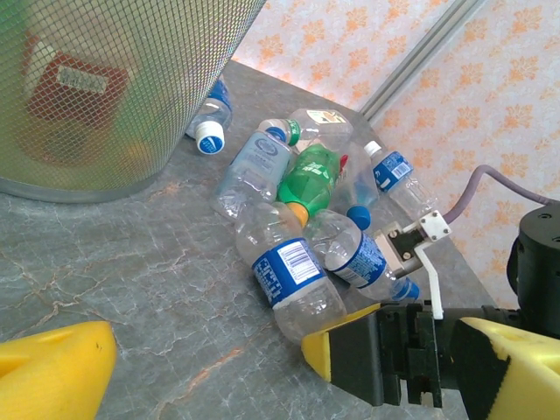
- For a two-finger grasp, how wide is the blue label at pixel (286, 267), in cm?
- 5.3 cm
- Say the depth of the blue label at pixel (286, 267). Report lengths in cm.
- 28.9 cm
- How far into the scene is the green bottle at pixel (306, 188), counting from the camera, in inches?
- 15.2 in
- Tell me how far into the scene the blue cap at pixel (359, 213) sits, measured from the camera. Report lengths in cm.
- 44.5 cm
